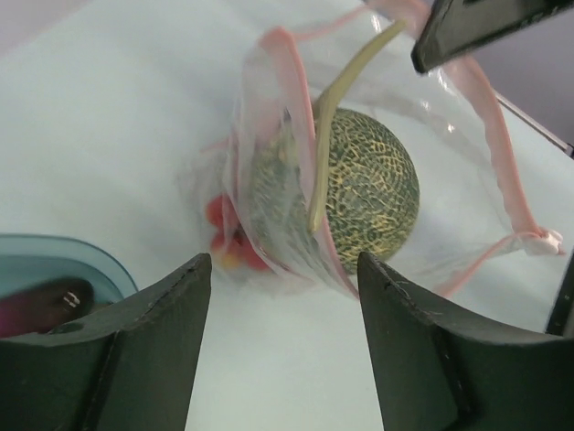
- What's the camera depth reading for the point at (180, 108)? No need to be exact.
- 414 mm
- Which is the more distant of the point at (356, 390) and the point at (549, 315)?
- the point at (549, 315)
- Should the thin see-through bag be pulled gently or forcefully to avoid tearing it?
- Gently
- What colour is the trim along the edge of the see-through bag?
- Pink
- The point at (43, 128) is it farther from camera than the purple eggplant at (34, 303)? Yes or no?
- yes
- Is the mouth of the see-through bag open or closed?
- Open
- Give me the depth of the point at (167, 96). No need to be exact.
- 416 mm
